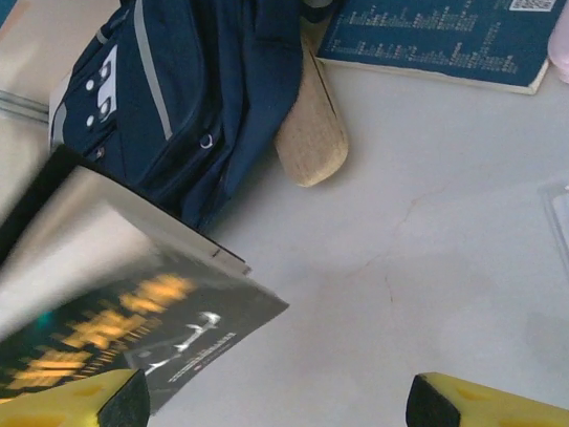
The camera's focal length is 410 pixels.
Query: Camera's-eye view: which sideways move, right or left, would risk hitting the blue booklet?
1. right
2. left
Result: 1.
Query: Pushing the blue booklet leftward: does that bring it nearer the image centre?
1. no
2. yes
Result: 2.
